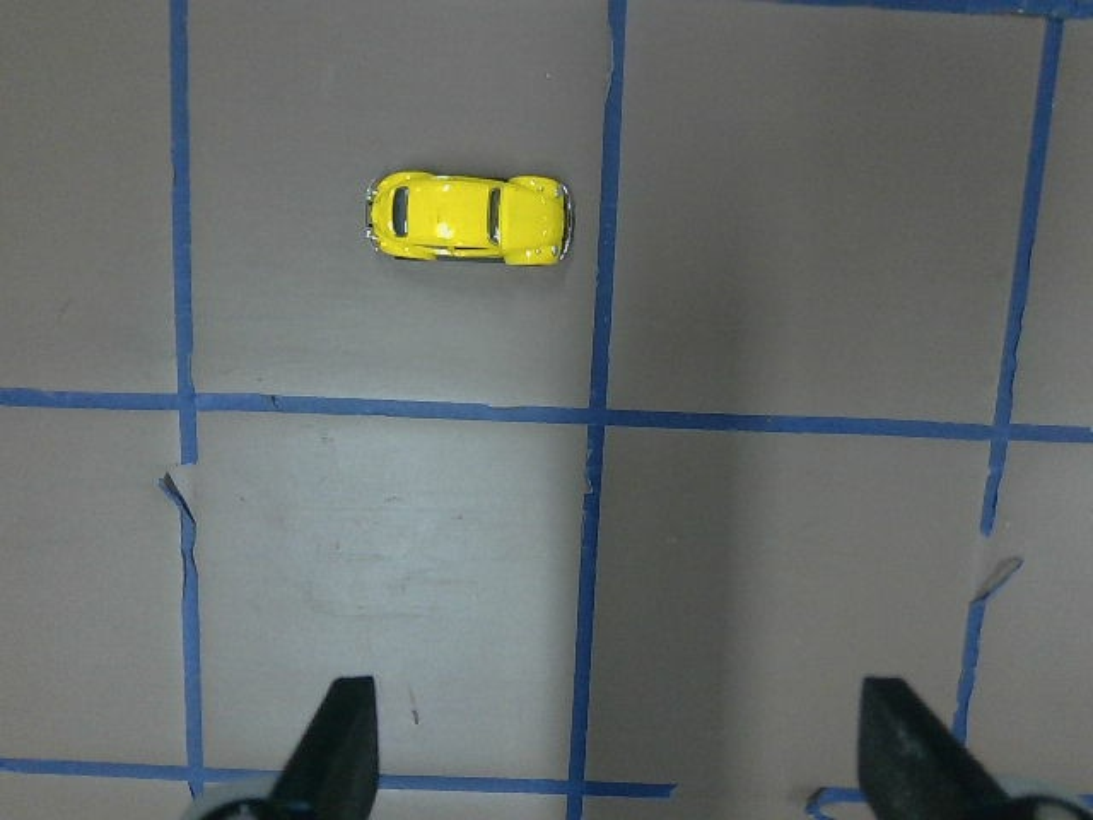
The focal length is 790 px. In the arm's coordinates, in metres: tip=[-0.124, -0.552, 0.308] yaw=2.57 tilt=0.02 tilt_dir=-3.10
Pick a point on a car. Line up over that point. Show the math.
Car: at (422, 214)
Spot straight below the gripper: (566, 456)
Error right in the picture: about -0.076 m
Error up in the picture: about 0.138 m
Picture right, in the arm's axes = (cos(yaw), sin(yaw)) = (cos(2.57), sin(2.57)) = (-0.841, 0.541)
Picture up, in the arm's axes = (-sin(yaw), cos(yaw)) = (-0.541, -0.841)
Move = error right * picture right + error up * picture up = -0.076 * (-0.841, 0.541) + 0.138 * (-0.541, -0.841) = (-0.011, -0.157) m
Goal = tip + move = (-0.124, -0.552) + (-0.011, -0.157) = (-0.135, -0.709) m
Length of the move = sqrt((-0.011)^2 + (-0.157)^2) = 0.157 m
Lined up to begin with (within 0.02 m)? 0.157 >= 0.02, so no
